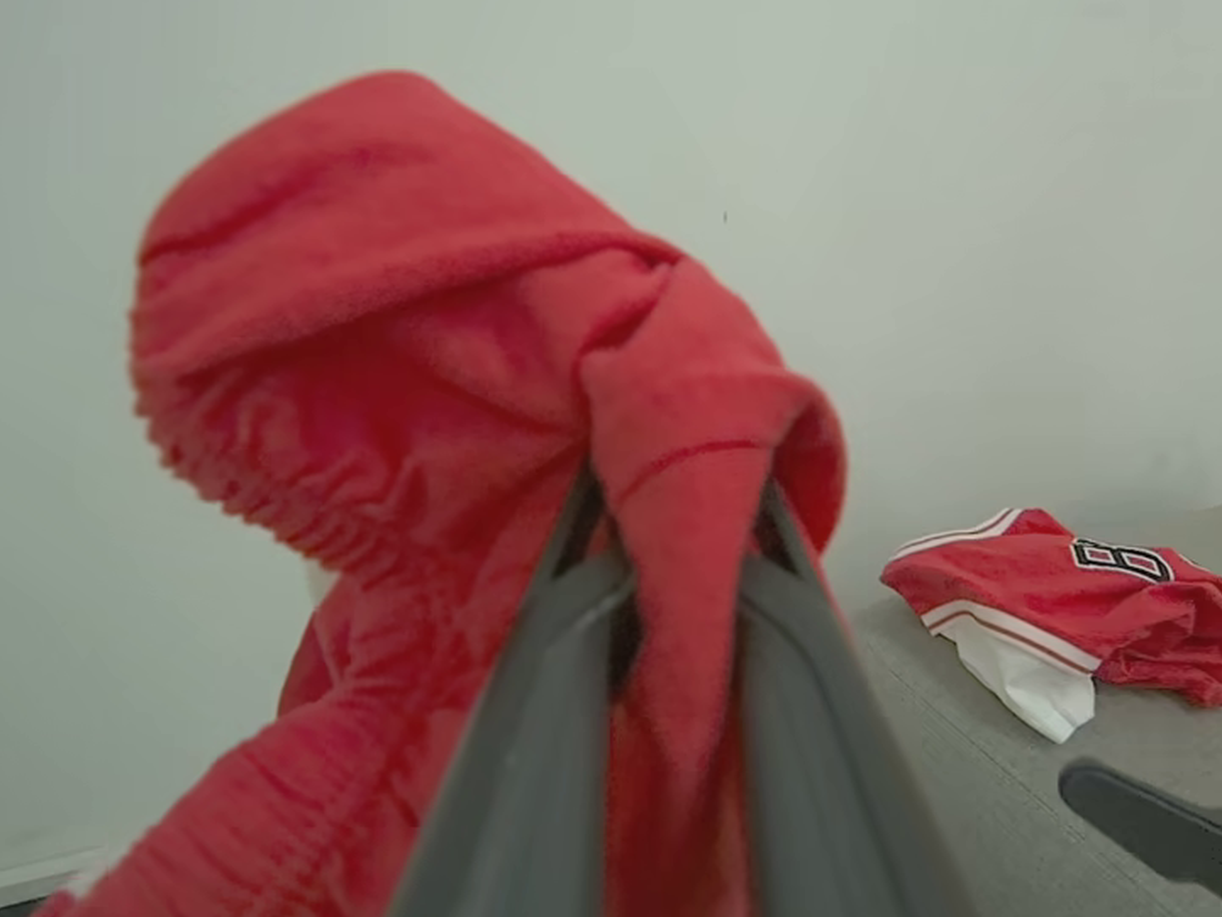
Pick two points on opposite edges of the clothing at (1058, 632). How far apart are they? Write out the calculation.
Actual span ≈ 12.8 cm
Opposite edges: (1016, 713), (1106, 544)
Apparent span = √((1106 - 1016)² + (713 - 544)²) = 191 px
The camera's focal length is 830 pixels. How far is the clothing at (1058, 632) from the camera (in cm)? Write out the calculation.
Depth = focal length × actual span / apparent span = 830 × 12.8 / 191 = 55.6 cm
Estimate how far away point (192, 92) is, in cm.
48.7
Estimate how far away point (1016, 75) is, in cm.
80.9
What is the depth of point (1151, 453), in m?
1.239
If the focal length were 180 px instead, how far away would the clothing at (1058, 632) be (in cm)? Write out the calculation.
Depth = focal length × actual span / apparent span = 180 × 12.8 / 191 = 12.1 cm
